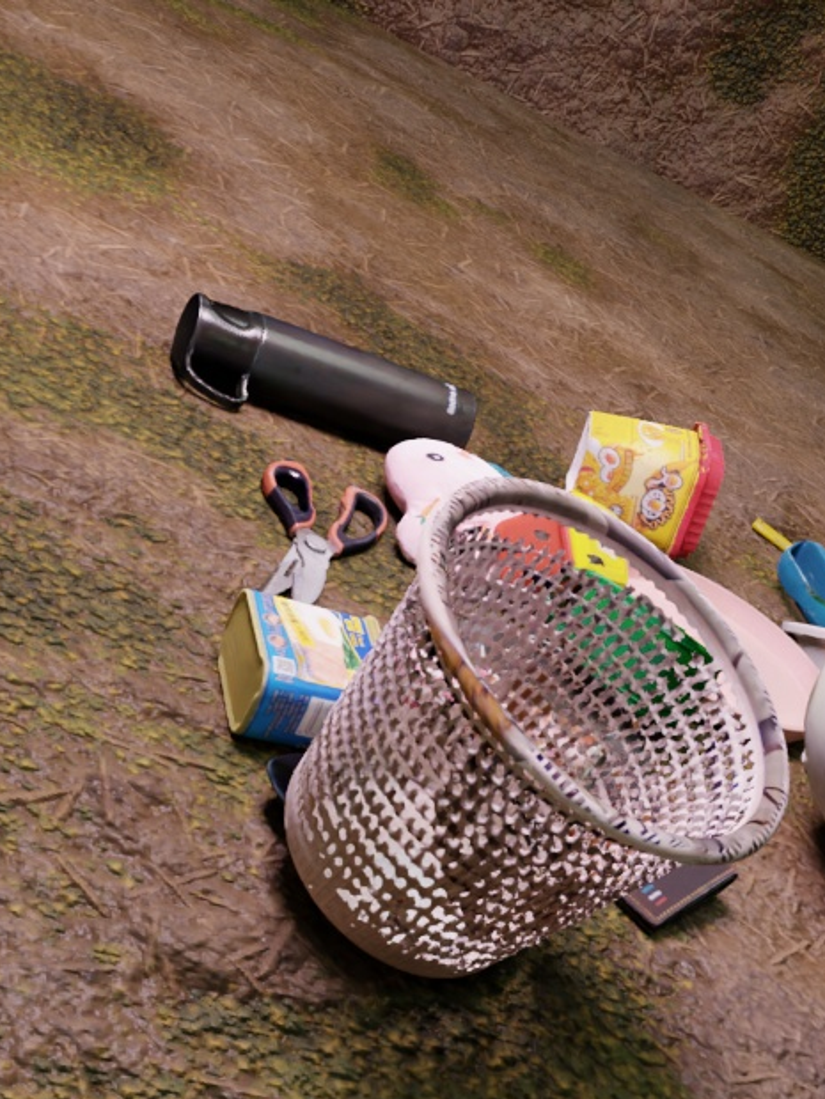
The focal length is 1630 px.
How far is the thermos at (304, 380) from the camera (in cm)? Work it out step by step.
Opposite edges: (173, 336), (471, 436)
Real span across the view ≈ 25.4 cm
Apparent span = √((471 − 173)² + (436 − 336)²) = 314 px
Distance = focal length × real span ÷ apparent span = 1630 × 25.4 ÷ 314 = 131.9 cm
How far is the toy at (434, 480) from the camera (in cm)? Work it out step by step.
Opposite edges: (399, 552), (497, 465)
Real span across the view ≈ 10.2 cm
Apparent span = √((497 − 399)² + (552 − 465)²) = 131 px
Distance = focal length × real span ÷ apparent span = 1630 × 10.2 ÷ 131 = 126.9 cm
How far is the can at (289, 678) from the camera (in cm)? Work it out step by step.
Opposite edges: (229, 614), (374, 648)
Real span across the view ≈ 8.7 cm
Apparent span = √((374 − 229)² + (648 − 614)²) = 149 px
Distance = focal length × real span ÷ apparent span = 1630 × 8.7 ÷ 149 = 95.2 cm
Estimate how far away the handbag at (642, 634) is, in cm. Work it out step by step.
Opposite edges: (559, 598), (696, 703)
Real span across the view ≈ 12.5 cm
Apparent span = √((696 − 559)² + (703 − 598)²) = 173 px
Distance = focal length × real span ÷ apparent span = 1630 × 12.5 ÷ 173 = 117.8 cm
